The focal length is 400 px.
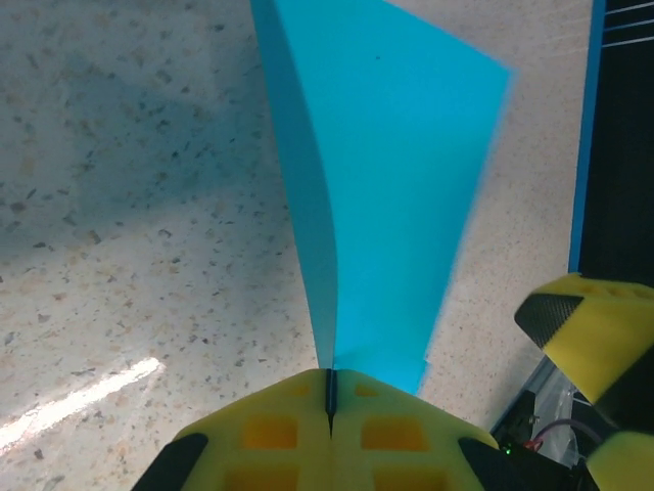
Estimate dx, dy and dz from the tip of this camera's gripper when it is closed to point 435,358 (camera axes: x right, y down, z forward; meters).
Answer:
(0.080, 0.051, 0.203)

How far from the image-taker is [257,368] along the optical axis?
0.177 metres

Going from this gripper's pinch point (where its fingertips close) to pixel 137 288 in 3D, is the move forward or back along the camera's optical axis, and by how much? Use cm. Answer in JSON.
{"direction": "forward", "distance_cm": 4.1}

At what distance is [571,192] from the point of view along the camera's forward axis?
48.3cm

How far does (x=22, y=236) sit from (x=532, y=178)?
15.61 inches

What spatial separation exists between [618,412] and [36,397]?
230 mm

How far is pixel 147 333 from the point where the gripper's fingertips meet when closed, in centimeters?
7.9

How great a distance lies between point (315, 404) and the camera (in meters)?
0.073

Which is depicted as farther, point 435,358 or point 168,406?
point 435,358

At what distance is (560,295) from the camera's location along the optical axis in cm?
16.4

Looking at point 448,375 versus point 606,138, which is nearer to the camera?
point 448,375

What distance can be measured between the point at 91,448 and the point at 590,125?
58.4 centimetres

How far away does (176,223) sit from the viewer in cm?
14.0

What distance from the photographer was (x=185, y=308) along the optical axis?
148 mm

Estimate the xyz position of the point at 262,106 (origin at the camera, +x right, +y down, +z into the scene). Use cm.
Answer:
(-2.6, -5.5, 15.7)

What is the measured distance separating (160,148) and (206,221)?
0.030 meters

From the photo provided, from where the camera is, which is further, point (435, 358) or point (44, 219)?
point (435, 358)

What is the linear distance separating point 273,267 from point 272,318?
0.93 inches

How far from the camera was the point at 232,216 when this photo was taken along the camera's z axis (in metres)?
0.156

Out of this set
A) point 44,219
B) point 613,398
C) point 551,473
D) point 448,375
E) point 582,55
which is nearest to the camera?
point 44,219

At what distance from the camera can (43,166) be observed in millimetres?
110

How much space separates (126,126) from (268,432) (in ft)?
0.337

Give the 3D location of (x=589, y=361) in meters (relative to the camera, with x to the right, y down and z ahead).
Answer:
(0.115, 0.051, 0.172)

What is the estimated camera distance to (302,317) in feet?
0.630

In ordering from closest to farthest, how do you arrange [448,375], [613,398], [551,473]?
[613,398] → [448,375] → [551,473]

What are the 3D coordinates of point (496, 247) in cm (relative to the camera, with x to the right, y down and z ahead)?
(14.6, 0.2, 34.3)

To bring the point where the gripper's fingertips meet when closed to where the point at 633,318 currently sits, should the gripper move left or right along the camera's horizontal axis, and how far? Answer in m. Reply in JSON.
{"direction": "right", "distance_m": 0.125}
